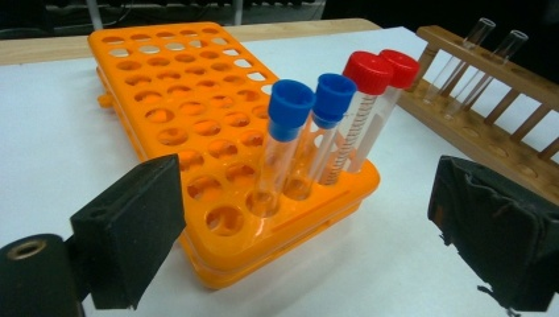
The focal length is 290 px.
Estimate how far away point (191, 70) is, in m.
0.236
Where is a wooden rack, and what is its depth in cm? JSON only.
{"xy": [493, 147], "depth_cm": 29.6}
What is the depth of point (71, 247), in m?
0.061
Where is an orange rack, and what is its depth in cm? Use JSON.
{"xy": [187, 82], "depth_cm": 21.9}
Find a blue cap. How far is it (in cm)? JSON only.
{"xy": [292, 98], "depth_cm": 10.6}
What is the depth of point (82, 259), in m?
0.060
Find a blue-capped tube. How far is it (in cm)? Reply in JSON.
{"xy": [336, 89], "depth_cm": 12.0}
